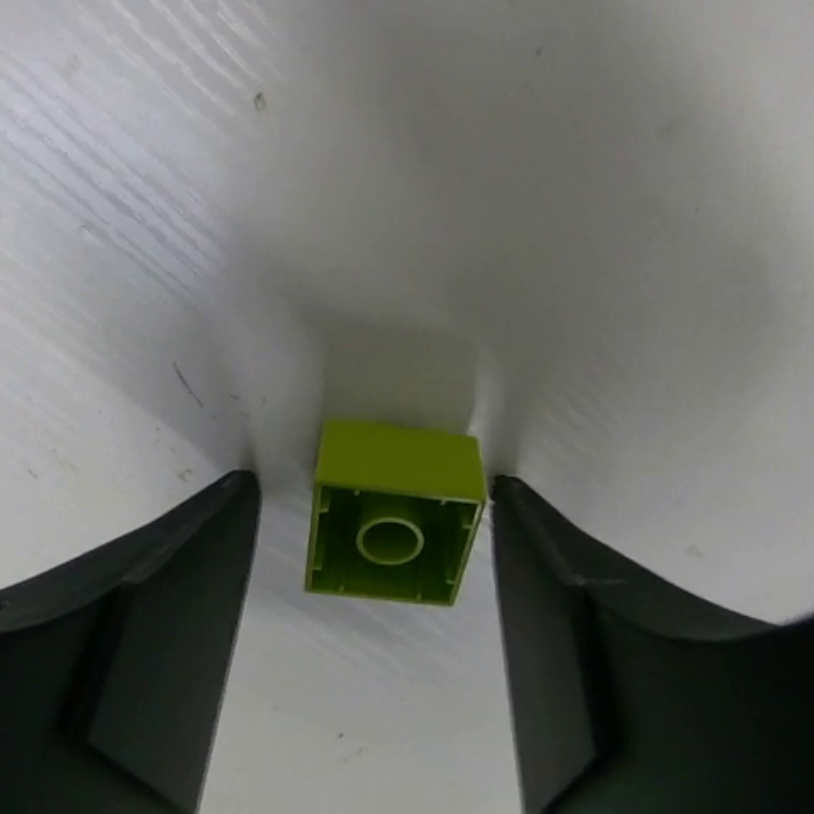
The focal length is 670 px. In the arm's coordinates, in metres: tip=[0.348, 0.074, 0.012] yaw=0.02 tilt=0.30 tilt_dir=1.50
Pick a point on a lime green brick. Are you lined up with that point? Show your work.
Lime green brick: at (399, 492)
Spot straight below the gripper: (366, 487)
Offset right in the picture ≈ 0.006 m
Offset up in the picture ≈ 0.016 m
Picture right, in the arm's axes = (cos(yaw), sin(yaw)) = (cos(0.02), sin(0.02)) = (1.000, 0.020)
Picture up, in the arm's axes = (-sin(yaw), cos(yaw)) = (-0.020, 1.000)
Move = offset right * picture right + offset up * picture up = 0.006 * (1.000, 0.020) + 0.016 * (-0.020, 1.000) = (0.006, 0.016) m
Goal = tip + move = (0.348, 0.074) + (0.006, 0.016) = (0.354, 0.090) m
Distance to move = sqrt(0.006^2 + 0.016^2) = 0.017 m
Lined up (within 0.02 m)? 0.017 < 0.02, so yes
